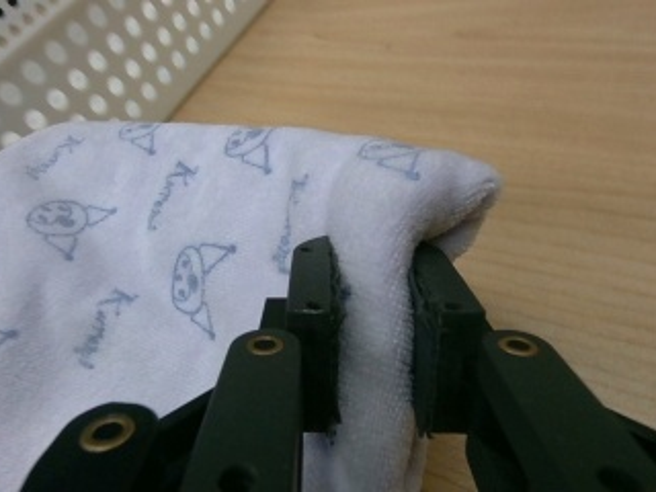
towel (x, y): column 146, row 255
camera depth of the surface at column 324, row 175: 0.108 m
